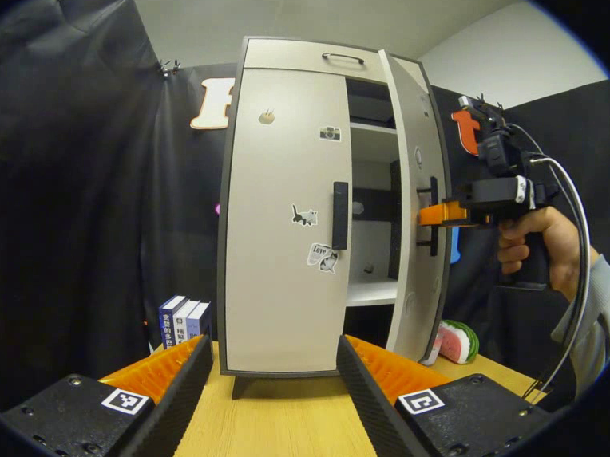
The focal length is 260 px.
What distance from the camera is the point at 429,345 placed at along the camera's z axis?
508 mm

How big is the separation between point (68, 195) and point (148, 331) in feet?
2.372

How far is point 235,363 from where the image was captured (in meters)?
0.476

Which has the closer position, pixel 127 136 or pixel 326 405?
pixel 326 405

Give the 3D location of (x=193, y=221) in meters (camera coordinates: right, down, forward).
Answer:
(-0.406, -0.030, 0.871)

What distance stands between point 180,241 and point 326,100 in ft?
2.400

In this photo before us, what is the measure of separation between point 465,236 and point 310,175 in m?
0.850

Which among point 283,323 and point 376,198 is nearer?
point 283,323

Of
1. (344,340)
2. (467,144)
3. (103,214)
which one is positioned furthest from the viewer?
(467,144)

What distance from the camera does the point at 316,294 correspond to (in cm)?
49.8

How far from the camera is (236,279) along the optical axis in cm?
47.0

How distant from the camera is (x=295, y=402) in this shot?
514 millimetres

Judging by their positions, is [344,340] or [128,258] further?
[128,258]

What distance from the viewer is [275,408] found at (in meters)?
0.480

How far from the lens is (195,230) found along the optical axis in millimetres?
873

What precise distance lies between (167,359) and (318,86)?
2.013ft

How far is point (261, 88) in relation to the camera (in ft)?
1.579

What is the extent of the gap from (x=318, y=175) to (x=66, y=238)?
2.007ft

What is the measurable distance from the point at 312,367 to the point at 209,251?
59.5cm

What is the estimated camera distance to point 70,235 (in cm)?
42.1

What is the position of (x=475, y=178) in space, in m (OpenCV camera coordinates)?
(0.770, -0.248, 0.938)

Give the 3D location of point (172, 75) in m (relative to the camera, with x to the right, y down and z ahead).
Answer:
(-0.572, -0.798, 0.844)

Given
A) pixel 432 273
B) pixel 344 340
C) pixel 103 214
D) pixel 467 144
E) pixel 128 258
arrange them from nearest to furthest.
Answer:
pixel 344 340 → pixel 432 273 → pixel 103 214 → pixel 128 258 → pixel 467 144
